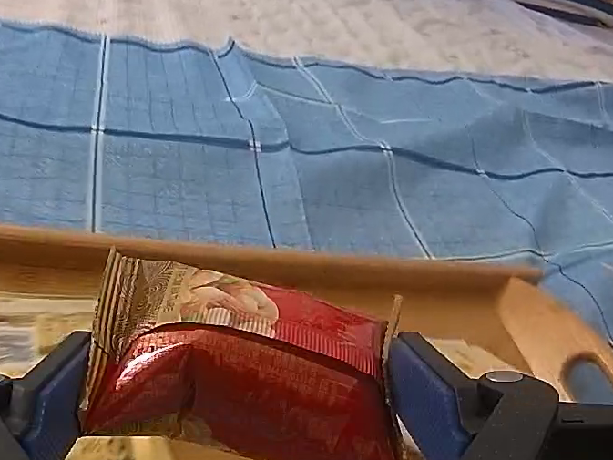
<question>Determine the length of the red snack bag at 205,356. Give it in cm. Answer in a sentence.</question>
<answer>Tip to tip, the red snack bag at 205,356 measures about 6.2 cm.</answer>
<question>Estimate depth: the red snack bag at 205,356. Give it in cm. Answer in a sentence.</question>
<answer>From the viewpoint of this photo, the red snack bag at 205,356 is 13.2 cm away.</answer>
